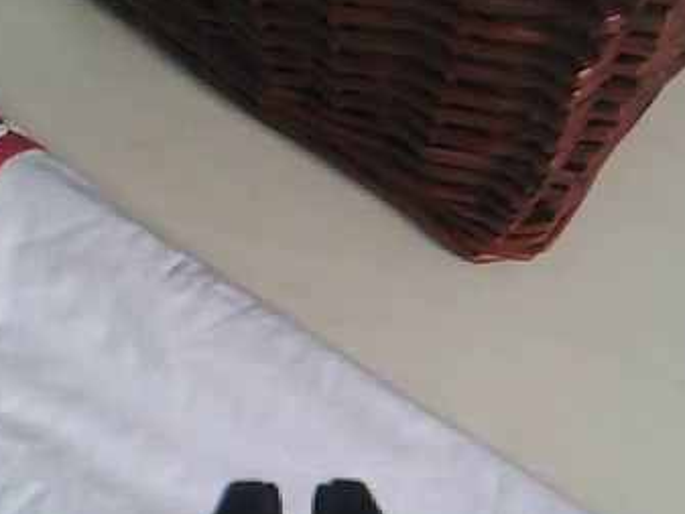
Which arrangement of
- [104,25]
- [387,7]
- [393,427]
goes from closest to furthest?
1. [387,7]
2. [393,427]
3. [104,25]

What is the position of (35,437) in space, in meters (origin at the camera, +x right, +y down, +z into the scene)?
(-0.116, 0.069, 0.374)

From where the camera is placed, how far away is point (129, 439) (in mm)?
375

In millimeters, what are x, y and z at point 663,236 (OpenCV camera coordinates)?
(130, -8, 417)

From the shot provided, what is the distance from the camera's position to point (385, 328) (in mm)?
402

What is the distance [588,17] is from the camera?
263mm

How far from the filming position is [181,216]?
425mm

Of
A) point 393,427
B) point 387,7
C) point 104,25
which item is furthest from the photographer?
point 104,25

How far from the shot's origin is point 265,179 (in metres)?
0.432

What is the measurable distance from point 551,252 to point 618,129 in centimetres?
9.4

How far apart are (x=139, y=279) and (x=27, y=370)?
2.24 inches

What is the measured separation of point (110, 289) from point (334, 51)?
13.4 cm

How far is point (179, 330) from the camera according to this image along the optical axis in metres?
0.394

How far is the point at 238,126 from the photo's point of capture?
0.444m

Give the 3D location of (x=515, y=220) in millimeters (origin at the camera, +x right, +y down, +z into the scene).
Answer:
(64, -13, 374)

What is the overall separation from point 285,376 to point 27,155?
148mm

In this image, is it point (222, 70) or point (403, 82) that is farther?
point (222, 70)

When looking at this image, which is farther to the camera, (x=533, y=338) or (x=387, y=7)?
(x=533, y=338)

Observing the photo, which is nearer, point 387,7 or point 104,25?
point 387,7

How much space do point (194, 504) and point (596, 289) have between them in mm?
180

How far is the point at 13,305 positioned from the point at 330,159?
14.3cm

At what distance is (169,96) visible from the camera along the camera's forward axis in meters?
0.451

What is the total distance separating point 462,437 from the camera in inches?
14.83
